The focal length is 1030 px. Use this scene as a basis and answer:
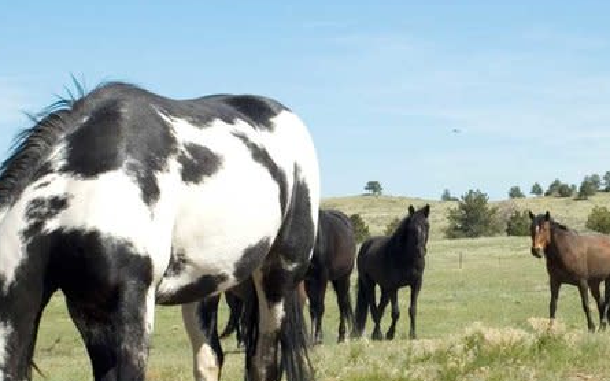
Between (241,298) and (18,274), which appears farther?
(241,298)

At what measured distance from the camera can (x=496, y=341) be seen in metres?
12.8

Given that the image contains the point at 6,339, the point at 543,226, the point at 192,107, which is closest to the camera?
the point at 6,339

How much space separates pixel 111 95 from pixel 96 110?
23 centimetres

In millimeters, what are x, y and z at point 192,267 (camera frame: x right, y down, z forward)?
(-724, 503, 6703)

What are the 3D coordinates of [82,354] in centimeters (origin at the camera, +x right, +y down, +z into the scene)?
(-547, 406, 2570)

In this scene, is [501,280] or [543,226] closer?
[543,226]

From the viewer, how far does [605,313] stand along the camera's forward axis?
2350 centimetres

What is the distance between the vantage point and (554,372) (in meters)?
11.4

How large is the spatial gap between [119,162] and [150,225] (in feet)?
1.37

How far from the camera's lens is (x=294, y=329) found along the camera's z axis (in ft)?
26.9

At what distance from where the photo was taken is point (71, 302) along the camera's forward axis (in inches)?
241

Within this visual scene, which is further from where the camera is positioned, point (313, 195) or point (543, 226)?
point (543, 226)

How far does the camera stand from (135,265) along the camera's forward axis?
19.7 feet

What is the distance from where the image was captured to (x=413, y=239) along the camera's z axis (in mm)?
22237

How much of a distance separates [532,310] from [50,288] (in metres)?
27.9

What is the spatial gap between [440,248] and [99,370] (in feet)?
211

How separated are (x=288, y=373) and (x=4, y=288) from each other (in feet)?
9.25

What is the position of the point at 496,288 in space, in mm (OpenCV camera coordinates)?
(7903, 4037, 41752)

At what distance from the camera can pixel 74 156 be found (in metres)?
6.22

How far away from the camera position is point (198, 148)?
6800 mm

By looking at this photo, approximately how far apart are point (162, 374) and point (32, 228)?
7926mm

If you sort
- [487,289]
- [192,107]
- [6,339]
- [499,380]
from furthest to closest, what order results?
[487,289], [499,380], [192,107], [6,339]
